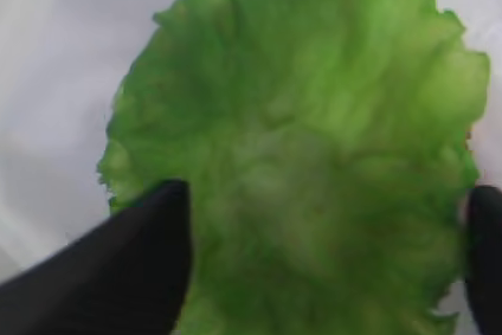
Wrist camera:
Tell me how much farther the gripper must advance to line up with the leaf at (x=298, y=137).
3.2cm in the pointing direction.
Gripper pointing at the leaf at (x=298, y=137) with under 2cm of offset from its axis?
Yep.
